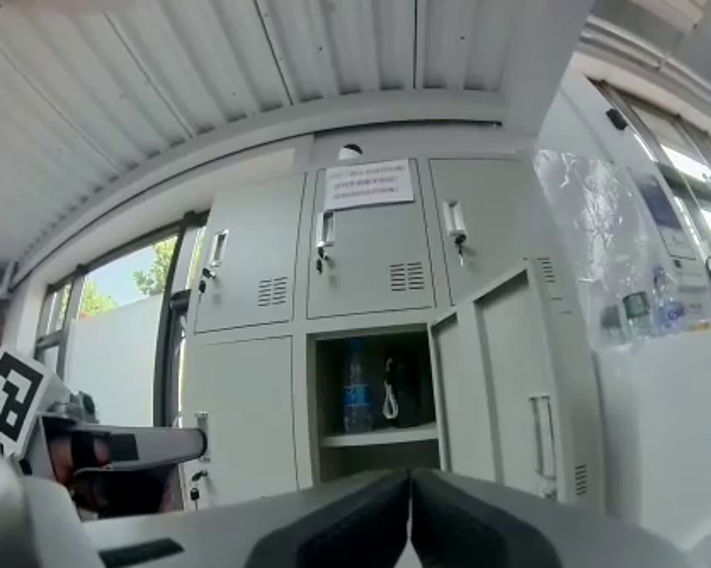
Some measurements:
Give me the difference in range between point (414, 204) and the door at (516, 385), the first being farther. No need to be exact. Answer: by 14 inches
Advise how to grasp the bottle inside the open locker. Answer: Grip it gently around the middle, keeping it upright and clear of the locker's sides and door.
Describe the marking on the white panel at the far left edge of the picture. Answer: A black-and-white square fiducial marker pattern
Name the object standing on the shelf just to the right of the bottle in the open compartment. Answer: It is a dark, upright object with a pale looped strap hanging on its front.
